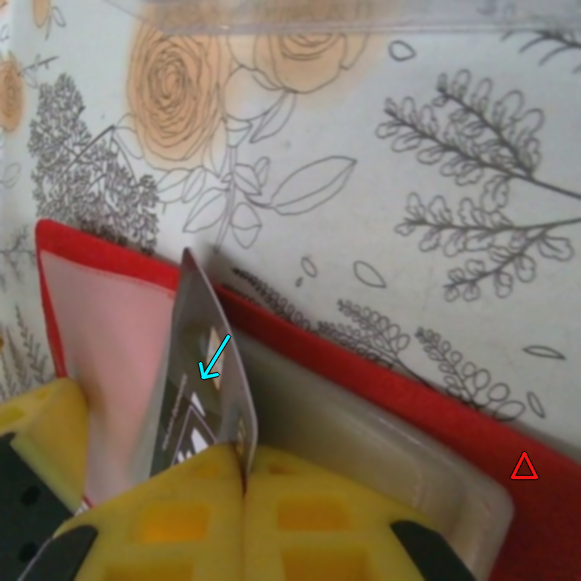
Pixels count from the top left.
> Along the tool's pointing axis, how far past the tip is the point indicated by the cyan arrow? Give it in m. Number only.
0.023
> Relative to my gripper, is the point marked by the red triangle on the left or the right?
right
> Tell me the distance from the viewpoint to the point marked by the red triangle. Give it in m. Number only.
0.069
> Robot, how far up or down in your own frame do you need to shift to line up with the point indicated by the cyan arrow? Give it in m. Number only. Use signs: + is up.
0.006
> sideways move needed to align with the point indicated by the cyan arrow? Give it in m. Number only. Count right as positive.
-0.009
